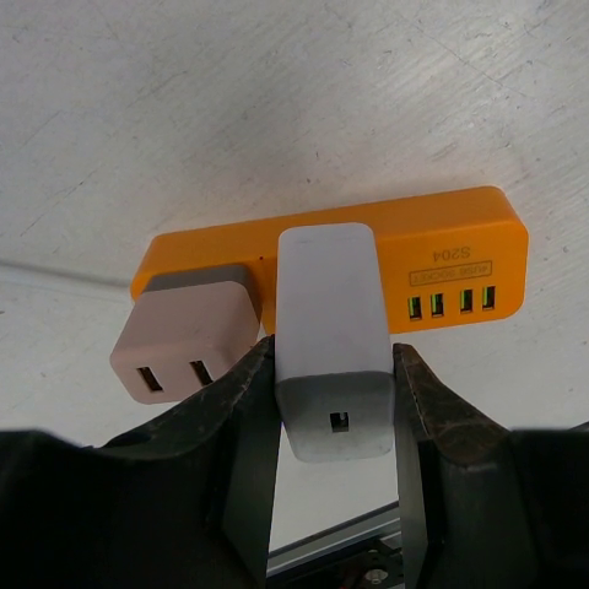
Question: Looking at the white plug adapter located at (333,338), how wide is it?
Answer: roughly 3 cm

Question: Determine whether the white plug adapter located at (333,338) or the pinkish adapter located at (182,333) is closer to the camera.
Answer: the white plug adapter

Question: Give me a length estimate for the white plug adapter located at (333,338).
Answer: roughly 7 cm

Question: Not the pixel distance, the real one: how far is the white plug adapter located at (333,338) from the pinkish adapter located at (182,333)?
Answer: roughly 6 cm

